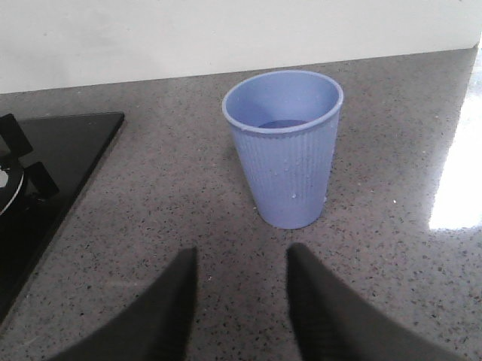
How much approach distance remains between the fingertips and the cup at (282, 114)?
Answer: 202mm
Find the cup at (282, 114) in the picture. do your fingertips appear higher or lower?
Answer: lower
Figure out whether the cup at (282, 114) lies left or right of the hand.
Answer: right
